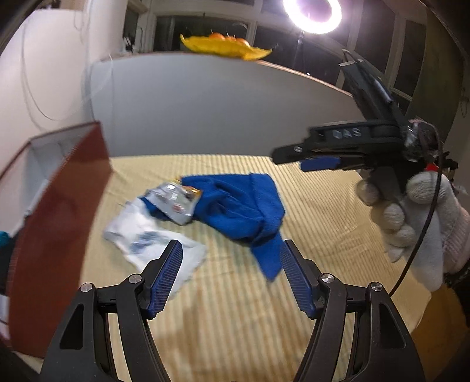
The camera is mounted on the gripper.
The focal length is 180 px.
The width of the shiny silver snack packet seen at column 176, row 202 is 1.9 inches.
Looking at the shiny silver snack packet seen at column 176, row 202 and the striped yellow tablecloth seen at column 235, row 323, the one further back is the shiny silver snack packet.
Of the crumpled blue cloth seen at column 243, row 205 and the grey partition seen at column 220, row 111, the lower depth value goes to the crumpled blue cloth.
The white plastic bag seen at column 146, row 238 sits 7.6 inches from the camera.
